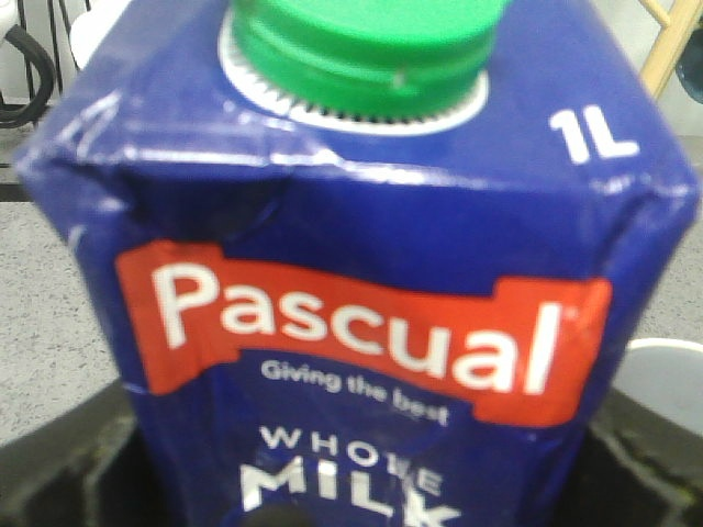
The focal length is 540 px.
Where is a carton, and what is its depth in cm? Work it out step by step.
Location: (363, 220)
Edge pixels: (78, 263), (666, 263)
Size in the image = 666 - 78 = 588 px
Physical size ~ 5.9 cm
Distance = focal length * physical size / size in the image = 540 * 5.9 / 588 = 5.4 cm
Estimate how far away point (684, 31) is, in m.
0.401
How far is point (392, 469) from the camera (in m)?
0.071
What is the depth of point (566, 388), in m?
0.061
